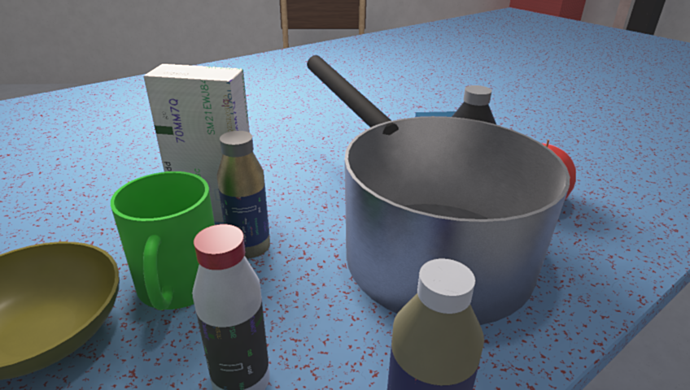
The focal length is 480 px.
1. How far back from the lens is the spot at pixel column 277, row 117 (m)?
0.808 metres
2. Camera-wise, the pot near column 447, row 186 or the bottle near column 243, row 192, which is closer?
the bottle
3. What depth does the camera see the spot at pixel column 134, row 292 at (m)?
0.450 metres
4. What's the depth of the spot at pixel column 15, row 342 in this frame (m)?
0.394 metres
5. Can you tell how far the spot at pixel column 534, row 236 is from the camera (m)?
0.381 metres
